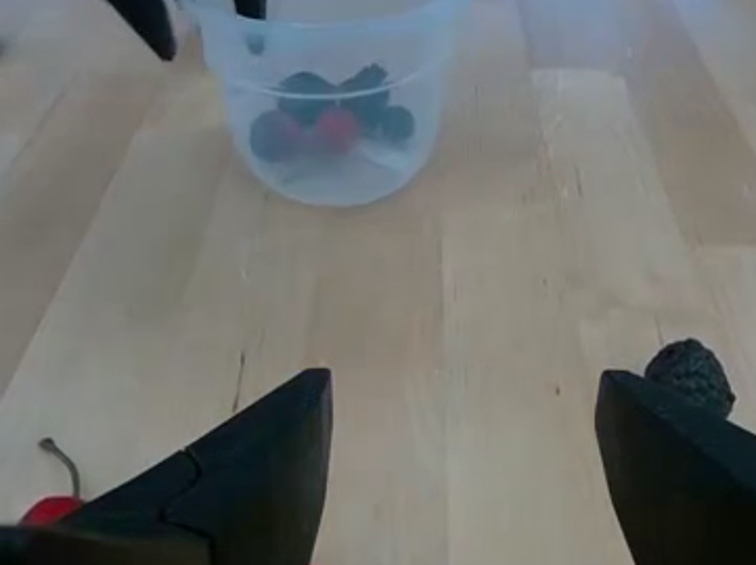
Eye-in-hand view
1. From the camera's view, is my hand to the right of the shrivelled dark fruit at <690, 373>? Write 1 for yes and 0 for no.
0
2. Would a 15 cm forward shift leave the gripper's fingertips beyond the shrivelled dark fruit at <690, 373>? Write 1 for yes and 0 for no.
1
